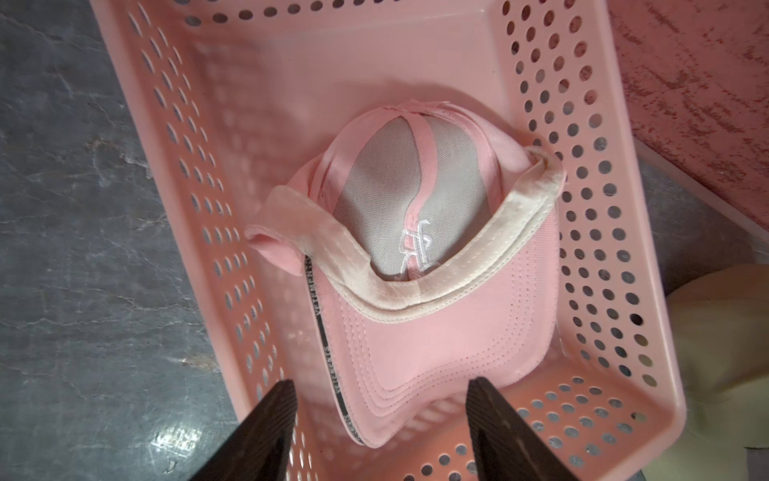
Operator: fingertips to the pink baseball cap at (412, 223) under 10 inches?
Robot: Yes
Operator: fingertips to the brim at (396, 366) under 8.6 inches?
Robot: Yes
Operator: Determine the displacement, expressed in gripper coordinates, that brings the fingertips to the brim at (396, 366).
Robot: 0.4 inches right, then 2.9 inches down, then 2.7 inches forward
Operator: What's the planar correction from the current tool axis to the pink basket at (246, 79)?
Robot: 3.6 inches left, then 3.8 inches up
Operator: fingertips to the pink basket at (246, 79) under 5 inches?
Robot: No
